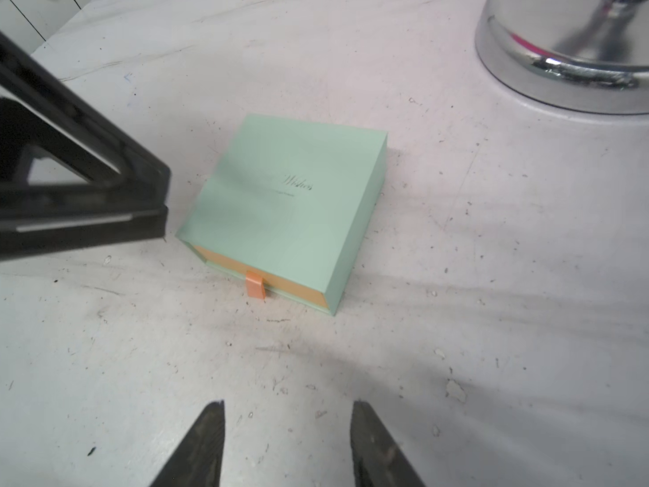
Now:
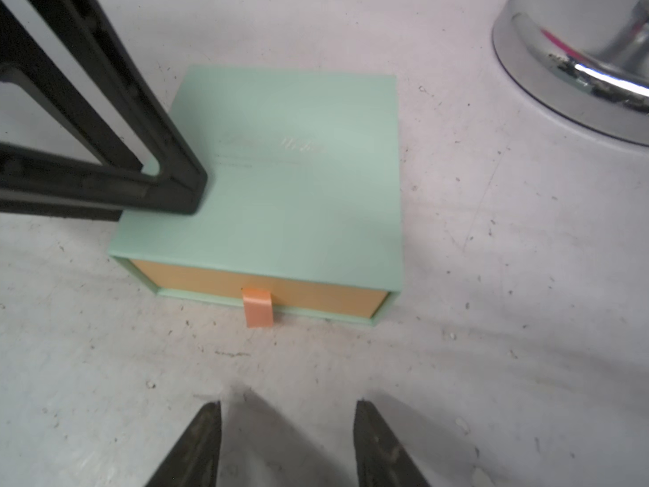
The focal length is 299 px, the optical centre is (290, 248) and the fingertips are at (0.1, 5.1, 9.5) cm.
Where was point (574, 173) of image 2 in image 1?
[546, 151]
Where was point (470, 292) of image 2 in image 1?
[449, 260]
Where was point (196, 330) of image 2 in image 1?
[253, 307]
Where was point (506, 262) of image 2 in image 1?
[479, 234]
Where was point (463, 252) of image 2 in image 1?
[444, 230]
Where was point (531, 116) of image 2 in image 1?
[508, 106]
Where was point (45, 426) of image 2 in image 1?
[170, 373]
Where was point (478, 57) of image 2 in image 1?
[461, 60]
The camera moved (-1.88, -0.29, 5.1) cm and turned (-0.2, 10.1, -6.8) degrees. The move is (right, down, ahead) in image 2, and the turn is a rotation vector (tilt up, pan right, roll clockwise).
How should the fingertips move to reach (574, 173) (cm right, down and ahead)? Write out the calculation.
Match in image 1: (546, 151)
Lens distortion: small
With the camera's turn undone = (546, 151) rotated by (0.2, -10.1, 6.8) degrees = (474, 186)
Shift in x = 474 - 574 = -100 px
Pixels from centre = 474 - 290 = 184 px
Depth = (focal length × move right - pixels from centre × move ahead) / shift = (299 × (-1.88) - 184 × 5.1) / (-100) = (-562.12 - 938.4) / (-100) = -1500.52 / (-100) = 15.0 cm
Right of the camera ≈ 14.3 cm
Down from the camera ≈ -3.5 cm
From the fingertips = (right, down, depth) - fingertips = (14.3, -3.5, 15.0) - (0.1, 5.1, 9.5) = (14.2, -8.6, 5.5) cm
Between the fingers? no
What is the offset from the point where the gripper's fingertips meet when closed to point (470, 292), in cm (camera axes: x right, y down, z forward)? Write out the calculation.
Match in image 1: (449, 260)
Lens distortion: small
With the camera's turn undone = (449, 260) rotated by (0.2, -10.1, 6.8) degrees = (384, 273)
Shift in x = 384 - 470 = -86 px
Pixels from centre = 384 - 290 = 94 px
Depth = (focal length × move right - pixels from centre × move ahead) / shift = (299 × (-1.88) - 94 × 5.1) / (-86) = (-562.12 - 479.4) / (-86) = -1041.52 / (-86) = 12.1 cm
Right of the camera = (x - centre x) × depth / focal length = (470 - 290) × 12.1 / 299 = 7.3 cm
Down from the camera = (y - centre y) × depth / focal length = (292 - 248) × 12.1 / 299 = 1.8 cm
From the fingertips = (right, down, depth) - fingertips = (7.3, 1.8, 12.1) - (0.1, 5.1, 9.5) = (7.2, -3.3, 2.6) cm
Between the fingers? no
